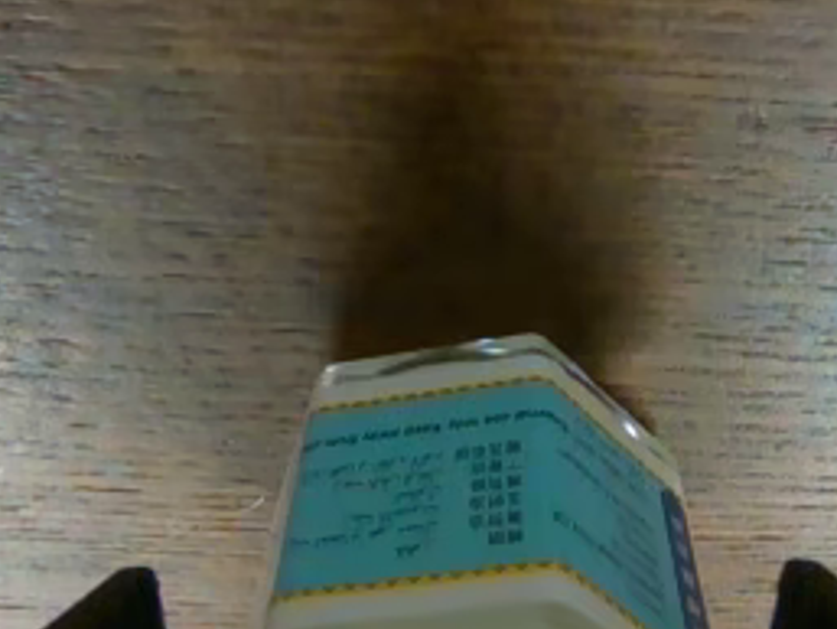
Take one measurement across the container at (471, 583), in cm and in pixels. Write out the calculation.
True size ≈ 3.7 cm
Edges: (275, 583), (698, 583)
Apparent size = 698 - 275 = 423 px
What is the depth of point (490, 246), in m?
0.103
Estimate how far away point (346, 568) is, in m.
0.083
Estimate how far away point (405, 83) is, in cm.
9.4
